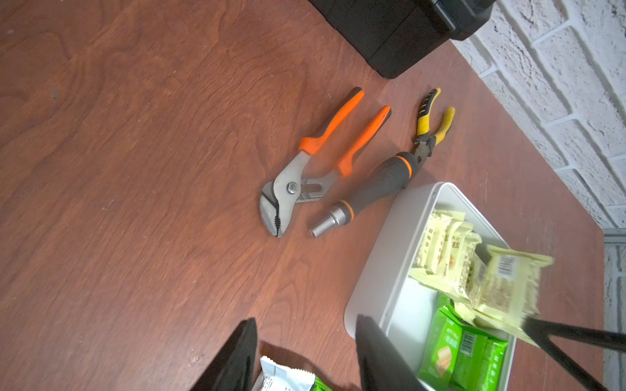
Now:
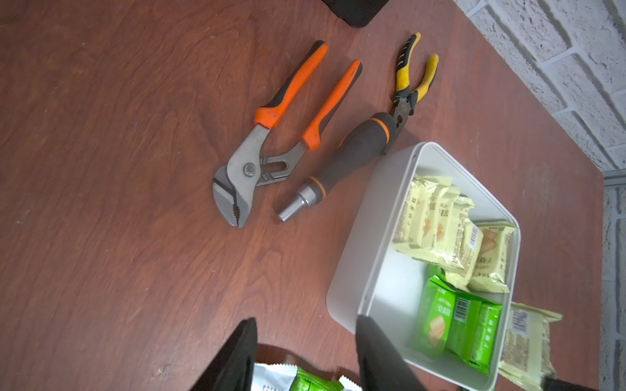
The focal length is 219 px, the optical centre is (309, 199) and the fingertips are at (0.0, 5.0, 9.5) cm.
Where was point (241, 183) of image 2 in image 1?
[284, 199]
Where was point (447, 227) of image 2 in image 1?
[457, 258]
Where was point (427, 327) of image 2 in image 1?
[435, 356]
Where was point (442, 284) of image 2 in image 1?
[451, 315]
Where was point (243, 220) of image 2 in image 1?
[282, 231]
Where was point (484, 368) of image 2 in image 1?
out of view
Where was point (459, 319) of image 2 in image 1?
[465, 352]
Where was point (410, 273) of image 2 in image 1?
[421, 301]
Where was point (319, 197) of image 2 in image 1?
[347, 219]
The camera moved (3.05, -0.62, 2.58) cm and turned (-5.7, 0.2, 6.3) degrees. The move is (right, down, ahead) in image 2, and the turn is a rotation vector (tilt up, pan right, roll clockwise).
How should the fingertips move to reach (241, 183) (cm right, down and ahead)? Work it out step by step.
Same point in image 1: (284, 199)
Lens distortion: small
With the camera's turn undone = (284, 199) rotated by (5.7, -0.2, -6.3) degrees = (282, 180)
Disparity in x = 282 - 241 = 41 px
Pixels from centre = 282 - 309 = -27 px
Depth = (focal length · move right - pixels from centre · move ahead) / disparity = (219 · 3.05 - (-27) · 2.58) / 41 = (667.95 - (-69.66)) / 41 = 737.61 / 41 = 18.0 cm
Right of the camera = (x - centre x) · depth / focal length = (241 - 309) · 18.0 / 219 = -5.6 cm
Down from the camera = (y - centre y) · depth / focal length = (183 - 199) · 18.0 / 219 = -1.3 cm
Offset = (right, down, depth) - fingertips = (-5.6, -1.3, 18.0) - (0.0, 5.0, 9.5) = (-5.6, -6.3, 8.5) cm
Between the fingers? no
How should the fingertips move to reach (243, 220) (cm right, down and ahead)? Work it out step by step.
Same point in image 1: (282, 231)
Lens distortion: small
With the camera's turn undone = (282, 231) rotated by (5.7, -0.2, -6.3) degrees = (284, 212)
Disparity in x = 284 - 243 = 41 px
Pixels from centre = 284 - 309 = -25 px
Depth = (focal length · move right - pixels from centre · move ahead) / disparity = (219 · 3.05 - (-25) · 2.58) / 41 = (667.95 - (-64.5)) / 41 = 732.45 / 41 = 17.9 cm
Right of the camera = (x - centre x) · depth / focal length = (243 - 309) · 17.9 / 219 = -5.4 cm
Down from the camera = (y - centre y) · depth / focal length = (220 - 199) · 17.9 / 219 = 1.7 cm
Offset = (right, down, depth) - fingertips = (-5.4, 1.7, 17.9) - (0.0, 5.0, 9.5) = (-5.4, -3.3, 8.4) cm
Between the fingers? no
